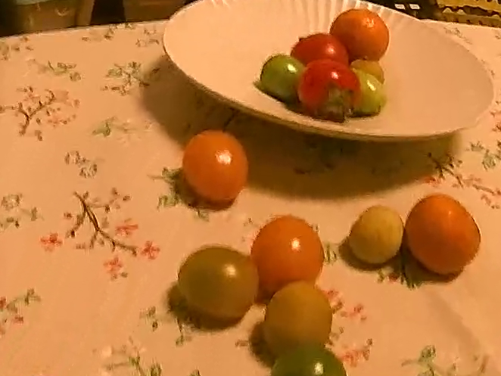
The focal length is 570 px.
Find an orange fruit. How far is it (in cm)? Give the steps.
Location: (443, 236)
Edge pixels: (413, 206), (468, 262)
Size in the image = sqrt((468 - 413)**2 + (262 - 206)**2) = 78 px
Physical size ~ 3.5 cm
Distance = focal length * physical size / size in the image = 570 * 3.5 / 78 = 25.6 cm
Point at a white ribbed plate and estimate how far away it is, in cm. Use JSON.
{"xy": [220, 41], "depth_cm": 35.9}
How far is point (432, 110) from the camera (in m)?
0.33
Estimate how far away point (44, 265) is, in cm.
23.3
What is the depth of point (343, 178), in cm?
29.5
